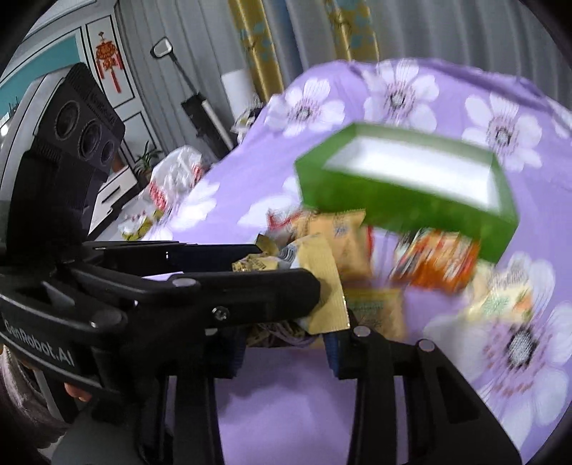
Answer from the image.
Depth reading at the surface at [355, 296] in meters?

0.178

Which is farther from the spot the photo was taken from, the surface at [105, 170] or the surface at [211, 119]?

surface at [211, 119]

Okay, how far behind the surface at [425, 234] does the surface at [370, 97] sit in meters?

0.299

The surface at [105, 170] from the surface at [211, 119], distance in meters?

1.322

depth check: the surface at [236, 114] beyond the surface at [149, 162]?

No.

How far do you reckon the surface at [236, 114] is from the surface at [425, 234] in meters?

1.180

